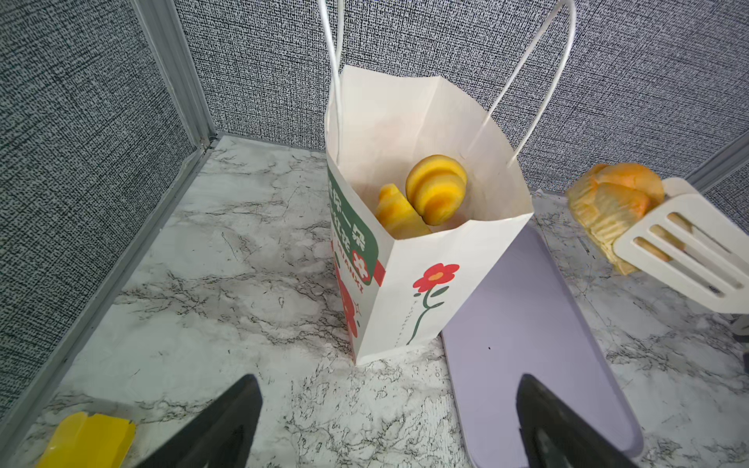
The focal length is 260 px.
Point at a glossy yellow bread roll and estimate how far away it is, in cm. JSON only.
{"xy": [438, 178], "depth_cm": 24.8}
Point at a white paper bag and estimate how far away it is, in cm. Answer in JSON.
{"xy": [407, 281], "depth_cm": 19.2}
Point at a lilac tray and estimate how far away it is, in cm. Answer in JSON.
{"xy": [519, 328], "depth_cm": 42.2}
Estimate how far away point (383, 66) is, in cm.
49.6
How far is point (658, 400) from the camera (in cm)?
40.1
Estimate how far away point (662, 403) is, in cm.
40.0
